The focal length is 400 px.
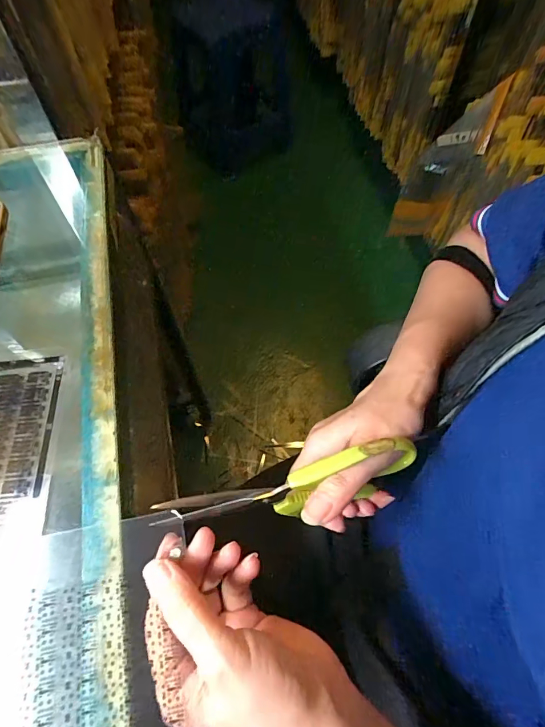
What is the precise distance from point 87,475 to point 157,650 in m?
0.107

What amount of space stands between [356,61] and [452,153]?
2.401ft

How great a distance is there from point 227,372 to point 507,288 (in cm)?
90.3

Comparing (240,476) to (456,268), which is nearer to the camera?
(456,268)

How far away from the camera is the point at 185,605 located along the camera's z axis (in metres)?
0.199

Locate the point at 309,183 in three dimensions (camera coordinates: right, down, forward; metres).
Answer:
(0.120, -0.584, 1.297)

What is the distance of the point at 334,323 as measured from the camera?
125.3 centimetres

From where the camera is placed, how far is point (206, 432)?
1.078 m

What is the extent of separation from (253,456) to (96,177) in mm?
798

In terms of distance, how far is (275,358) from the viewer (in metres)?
1.199

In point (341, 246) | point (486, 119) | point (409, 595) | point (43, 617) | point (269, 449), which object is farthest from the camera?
point (341, 246)

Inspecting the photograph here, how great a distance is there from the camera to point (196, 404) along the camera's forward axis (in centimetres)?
110.6

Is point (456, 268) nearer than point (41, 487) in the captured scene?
No

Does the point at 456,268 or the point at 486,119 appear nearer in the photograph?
the point at 456,268

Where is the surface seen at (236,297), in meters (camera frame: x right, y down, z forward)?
(-0.104, -0.192, 1.153)

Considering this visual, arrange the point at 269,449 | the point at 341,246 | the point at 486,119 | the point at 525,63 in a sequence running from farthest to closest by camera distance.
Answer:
the point at 341,246 > the point at 269,449 > the point at 486,119 > the point at 525,63

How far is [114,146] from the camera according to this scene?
0.867m

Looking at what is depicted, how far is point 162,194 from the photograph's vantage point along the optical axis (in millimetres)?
951

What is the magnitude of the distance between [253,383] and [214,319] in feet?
0.703

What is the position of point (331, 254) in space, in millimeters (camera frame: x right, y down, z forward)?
(176, -327, 1197)

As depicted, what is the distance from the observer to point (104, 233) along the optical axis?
1.204 feet

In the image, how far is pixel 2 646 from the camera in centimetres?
20.6

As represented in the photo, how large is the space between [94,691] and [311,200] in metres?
1.310
